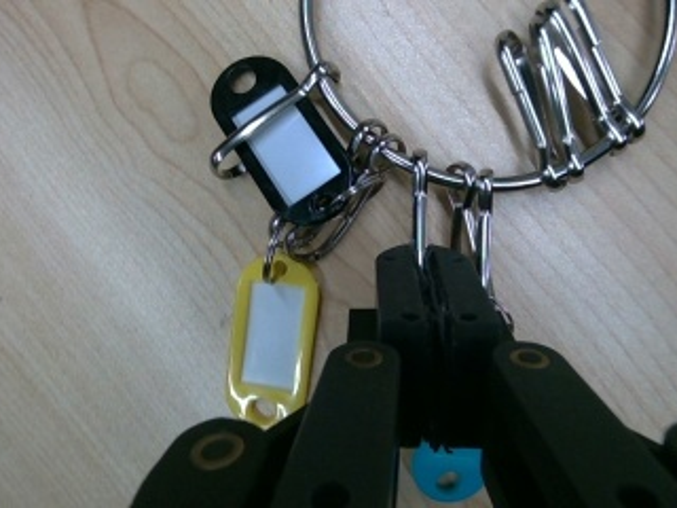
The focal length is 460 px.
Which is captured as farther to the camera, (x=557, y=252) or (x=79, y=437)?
(x=79, y=437)

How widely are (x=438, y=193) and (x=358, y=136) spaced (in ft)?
0.081

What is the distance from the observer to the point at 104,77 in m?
0.123

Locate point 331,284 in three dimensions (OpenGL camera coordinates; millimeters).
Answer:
(-2, -8, -121)

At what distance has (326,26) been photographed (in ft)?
0.376

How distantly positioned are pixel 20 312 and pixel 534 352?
0.433 feet

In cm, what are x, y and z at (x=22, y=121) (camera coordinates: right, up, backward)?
(-8.2, 3.5, -12.7)

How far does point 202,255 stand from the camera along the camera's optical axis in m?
0.124

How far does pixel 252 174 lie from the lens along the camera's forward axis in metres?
0.112

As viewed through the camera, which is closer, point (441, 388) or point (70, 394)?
point (441, 388)

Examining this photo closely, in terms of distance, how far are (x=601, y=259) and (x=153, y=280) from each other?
11.7 centimetres

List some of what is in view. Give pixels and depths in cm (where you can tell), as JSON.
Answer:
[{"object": "small clips", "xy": [419, 212], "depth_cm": 11.3}, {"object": "white label", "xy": [273, 341], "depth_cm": 12.2}, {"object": "large silver wire ring", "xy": [517, 180]}, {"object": "blue tag", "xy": [445, 473], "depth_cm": 9.1}]

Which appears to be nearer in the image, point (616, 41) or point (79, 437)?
point (616, 41)

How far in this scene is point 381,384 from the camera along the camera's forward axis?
6.5cm

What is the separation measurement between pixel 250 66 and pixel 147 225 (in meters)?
0.049

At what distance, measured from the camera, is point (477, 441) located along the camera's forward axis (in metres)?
0.079

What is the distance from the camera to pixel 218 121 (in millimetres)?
115

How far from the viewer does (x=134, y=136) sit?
12.3 centimetres
